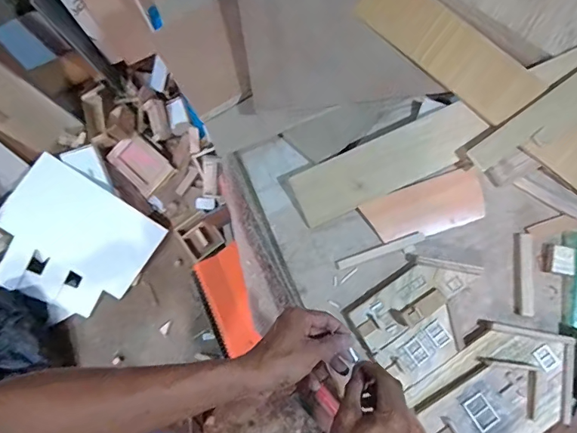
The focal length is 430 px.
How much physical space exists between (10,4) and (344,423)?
162.3 cm

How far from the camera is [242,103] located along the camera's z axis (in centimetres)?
67.9

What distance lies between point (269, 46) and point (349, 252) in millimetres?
337

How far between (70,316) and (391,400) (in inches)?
49.13

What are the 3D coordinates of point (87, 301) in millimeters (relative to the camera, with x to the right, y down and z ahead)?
(-643, 272, 1397)

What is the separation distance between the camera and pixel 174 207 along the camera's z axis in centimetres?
144.3

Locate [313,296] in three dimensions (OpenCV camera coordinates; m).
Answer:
(0.039, 0.121, 0.640)

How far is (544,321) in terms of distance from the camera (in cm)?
60.6

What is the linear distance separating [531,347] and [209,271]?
3.234 feet

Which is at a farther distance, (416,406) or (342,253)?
(342,253)

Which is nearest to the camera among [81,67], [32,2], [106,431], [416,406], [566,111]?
[106,431]

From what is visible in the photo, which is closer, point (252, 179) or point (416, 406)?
point (416, 406)

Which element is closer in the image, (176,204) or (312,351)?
(312,351)

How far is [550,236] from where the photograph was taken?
63.0 centimetres

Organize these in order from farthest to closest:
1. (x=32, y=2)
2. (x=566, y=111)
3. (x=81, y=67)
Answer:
(x=81, y=67), (x=32, y=2), (x=566, y=111)

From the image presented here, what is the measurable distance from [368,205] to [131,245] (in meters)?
1.00

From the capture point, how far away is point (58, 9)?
4.221 feet

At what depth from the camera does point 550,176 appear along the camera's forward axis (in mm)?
644

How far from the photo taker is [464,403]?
1.827 ft

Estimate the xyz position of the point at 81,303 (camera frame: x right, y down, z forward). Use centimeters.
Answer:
(-65.9, 27.9, 139.6)

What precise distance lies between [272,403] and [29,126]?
3.859ft

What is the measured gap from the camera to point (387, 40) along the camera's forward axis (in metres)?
0.65

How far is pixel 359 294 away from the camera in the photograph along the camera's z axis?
2.086 feet
